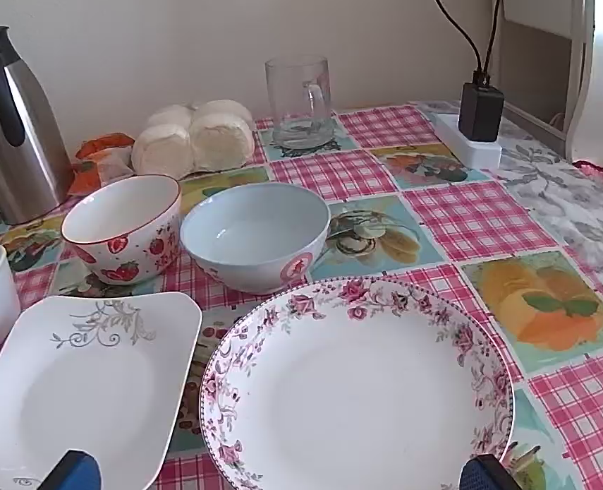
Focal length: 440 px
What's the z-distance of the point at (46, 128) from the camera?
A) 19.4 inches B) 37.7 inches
A)
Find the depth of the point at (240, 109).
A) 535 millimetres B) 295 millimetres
A)
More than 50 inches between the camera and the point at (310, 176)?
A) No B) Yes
A)
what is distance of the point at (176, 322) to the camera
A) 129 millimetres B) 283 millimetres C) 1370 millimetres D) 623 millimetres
B)
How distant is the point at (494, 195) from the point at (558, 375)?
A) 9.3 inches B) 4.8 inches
A)
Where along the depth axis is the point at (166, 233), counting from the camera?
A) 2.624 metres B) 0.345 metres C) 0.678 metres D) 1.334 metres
B)
